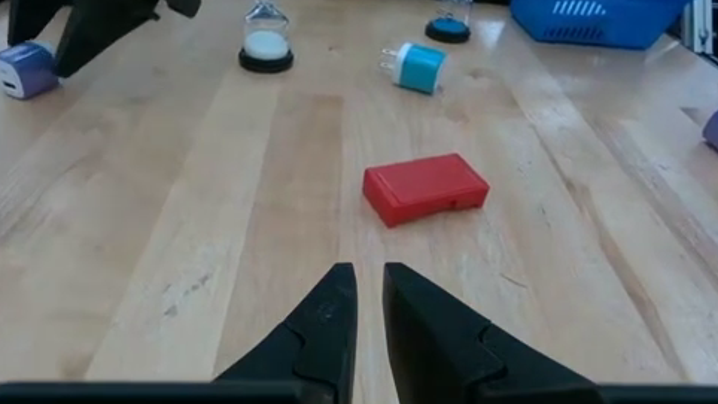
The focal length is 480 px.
Q: I'd like the distance from the camera to the red block seen at (425, 187).
1: 13 cm 2: 26 cm 3: 53 cm
A: 2
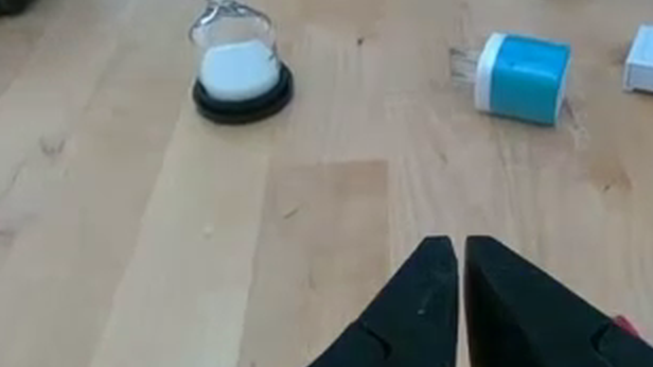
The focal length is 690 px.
Q: I'd like the distance from the camera to the surface at (350, 43).
1: 35 cm 2: 22 cm
A: 1
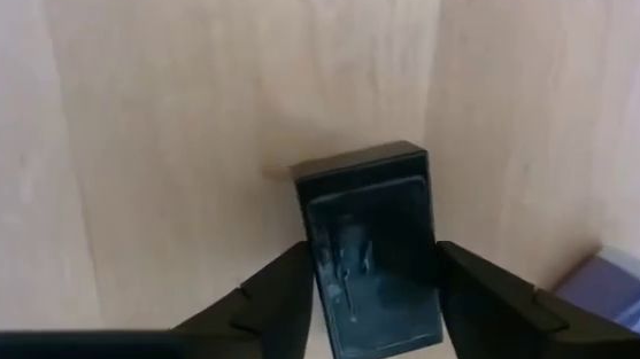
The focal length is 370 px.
Q: I'd like the distance from the camera to the surface at (164, 314).
1: 21 cm 2: 11 cm
A: 2
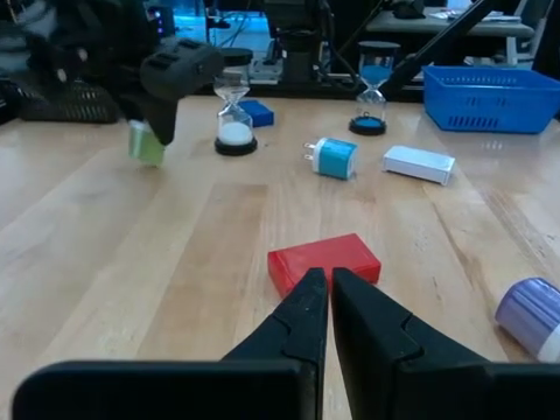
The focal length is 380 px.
Q: I'd like the distance from the camera to the hourglass seen at (233, 114).
1: 8 cm 2: 39 cm 3: 18 cm 4: 4 cm
A: 2
